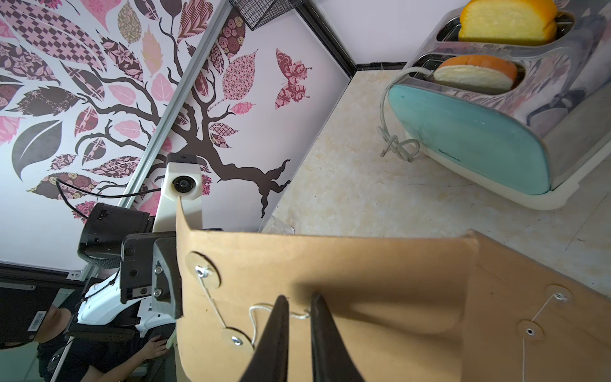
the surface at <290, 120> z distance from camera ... 80.9cm.
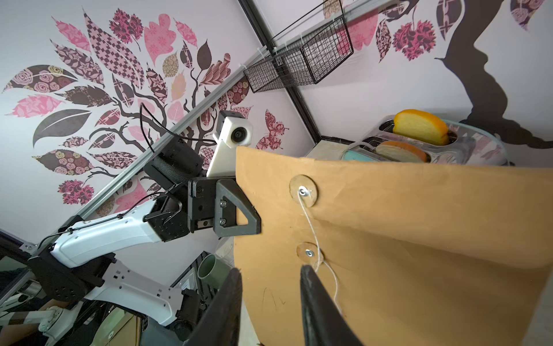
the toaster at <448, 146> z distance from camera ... 34.0cm.
